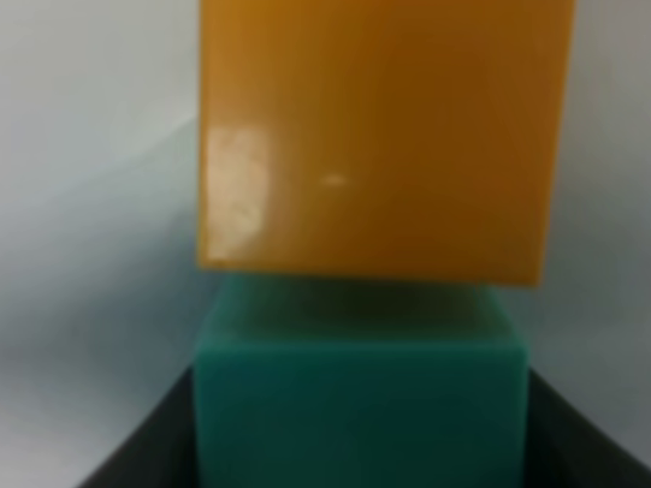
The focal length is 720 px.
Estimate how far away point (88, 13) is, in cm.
11.9
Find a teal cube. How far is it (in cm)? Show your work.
Position in the image: (344, 390)
Edge pixels: (195, 386), (526, 386)
Span in the image = 526 - 195 = 331 px
Real span ~ 4.2 cm
Depth = focal length * real span / span in the image = 720 * 4.2 / 331 = 9.1 cm
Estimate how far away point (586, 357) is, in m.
0.123
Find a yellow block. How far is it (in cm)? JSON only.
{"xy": [384, 59], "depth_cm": 8.1}
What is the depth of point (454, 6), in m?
0.080
